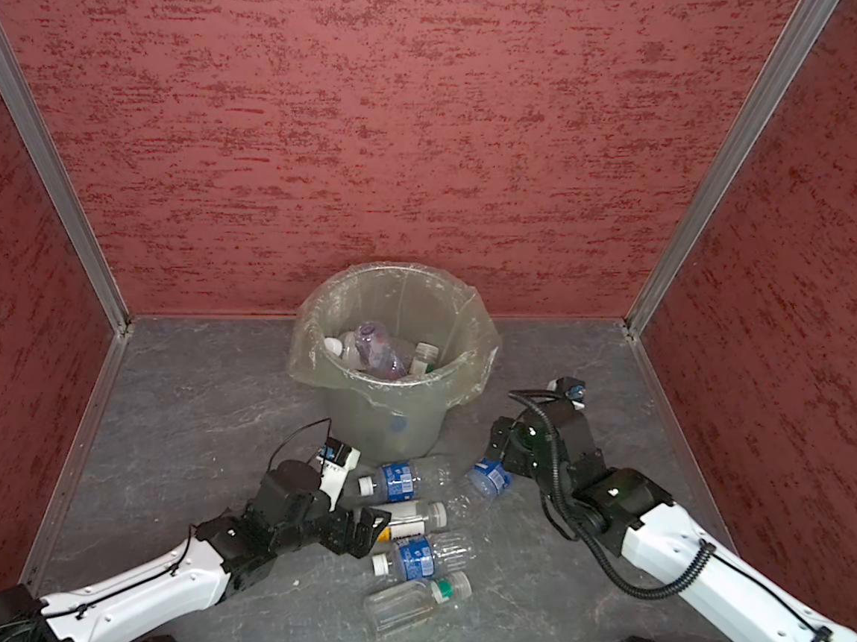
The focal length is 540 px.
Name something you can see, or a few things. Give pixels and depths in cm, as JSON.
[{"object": "tall clear bottle white cap", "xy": [375, 350], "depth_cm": 91.3}, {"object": "grey mesh waste bin", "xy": [398, 345], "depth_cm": 100.0}, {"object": "clear plastic bin liner", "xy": [392, 329], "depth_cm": 101.6}]
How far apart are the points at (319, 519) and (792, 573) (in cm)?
74.2
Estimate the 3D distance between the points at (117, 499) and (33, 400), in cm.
22.9
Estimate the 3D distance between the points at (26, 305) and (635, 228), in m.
1.155
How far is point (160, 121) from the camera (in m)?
0.912
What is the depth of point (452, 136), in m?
0.921
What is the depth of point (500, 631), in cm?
82.4
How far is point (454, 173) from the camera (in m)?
0.979
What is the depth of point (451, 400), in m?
0.815
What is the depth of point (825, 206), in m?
0.775
